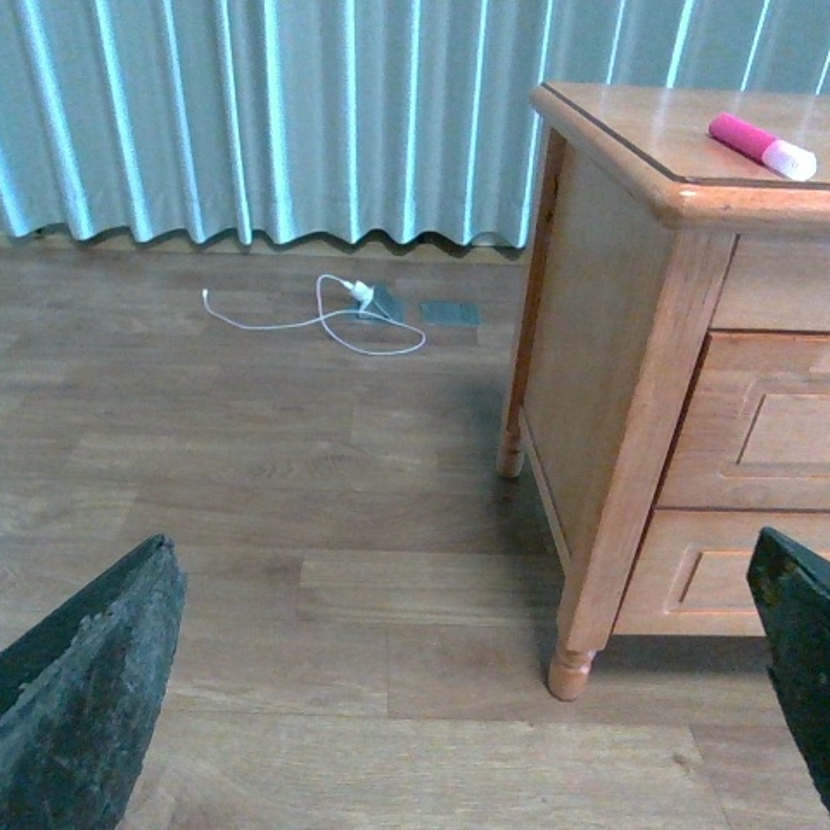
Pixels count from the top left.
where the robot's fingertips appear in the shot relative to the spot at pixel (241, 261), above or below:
Below.
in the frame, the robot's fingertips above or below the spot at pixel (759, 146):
Below.
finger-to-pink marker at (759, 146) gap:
43.4 cm.
